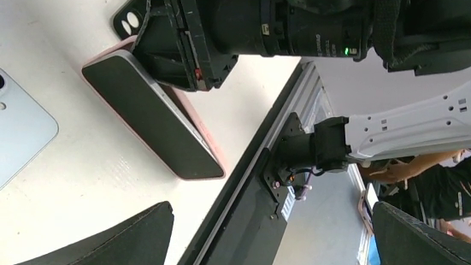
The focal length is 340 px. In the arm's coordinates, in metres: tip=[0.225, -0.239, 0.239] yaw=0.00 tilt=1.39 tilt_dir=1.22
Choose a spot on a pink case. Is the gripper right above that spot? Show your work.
Pink case: pixel (126, 44)
Where the gripper would land: (17, 233)
Error right in the image ≈ 0.019 m
Error up in the image ≈ 0.155 m
Image right, in the arm's axes = (cos(yaw), sin(yaw)) = (cos(0.00), sin(0.00)) = (1.000, 0.000)
Image up, in the arm's axes = (-sin(yaw), cos(yaw)) = (0.000, 1.000)
Move = error right × image right + error up × image up = 0.019 × (1.000, 0.000) + 0.155 × (0.000, 1.000) = (0.019, 0.155) m
Goal = tip + move = (0.225, -0.239) + (0.019, 0.155) = (0.244, -0.084) m
Length of the move = √(0.019² + 0.155²) = 0.156 m
Lined up (within 0.02 m)? 0.156 ≥ 0.02, so no
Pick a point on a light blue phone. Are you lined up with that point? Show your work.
Light blue phone: pixel (29, 128)
Where the gripper would land: (17, 233)
Error right in the image ≈ -0.011 m (measured parallel to the ground, though from here the point appears right of the landing spot)
Error up in the image ≈ 0.080 m
Image right, in the arm's axes = (cos(yaw), sin(yaw)) = (cos(0.00), sin(0.00)) = (1.000, 0.000)
Image up, in the arm's axes = (-sin(yaw), cos(yaw)) = (0.000, 1.000)
Move = error right × image right + error up × image up = -0.011 × (1.000, 0.000) + 0.080 × (0.000, 1.000) = (-0.011, 0.080) m
Goal = tip + move = (0.225, -0.239) + (-0.011, 0.080) = (0.214, -0.159) m
Length of the move = √((-0.011)² + 0.080²) = 0.081 m
Lined up (within 0.02 m)? 0.081 ≥ 0.02, so no
